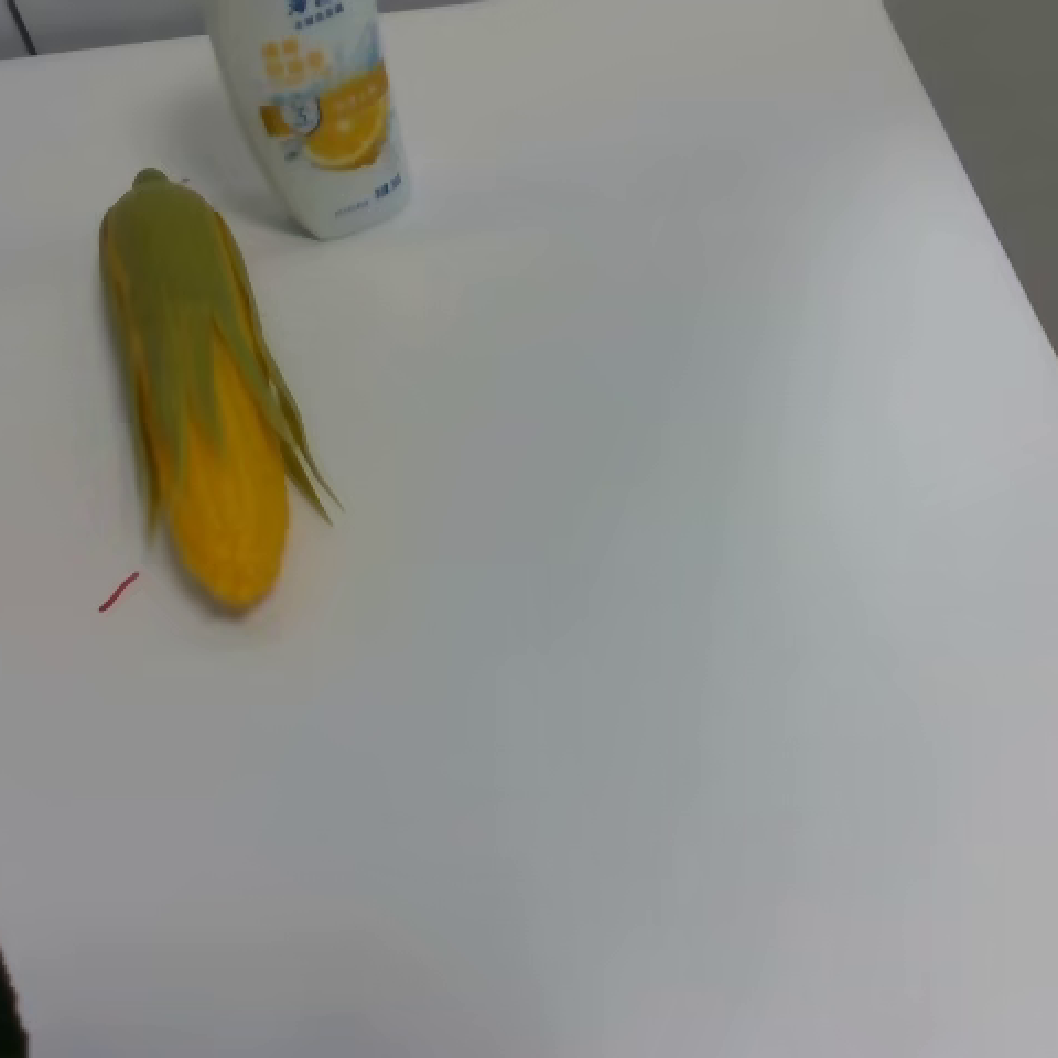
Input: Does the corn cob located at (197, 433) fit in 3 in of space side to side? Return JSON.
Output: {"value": true}
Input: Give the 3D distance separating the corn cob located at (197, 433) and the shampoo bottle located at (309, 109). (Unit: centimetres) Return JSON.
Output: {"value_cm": 12.8}
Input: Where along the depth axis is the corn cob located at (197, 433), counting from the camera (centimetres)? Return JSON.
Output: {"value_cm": 41.4}
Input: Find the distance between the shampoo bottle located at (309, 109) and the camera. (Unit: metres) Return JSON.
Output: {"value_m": 0.463}
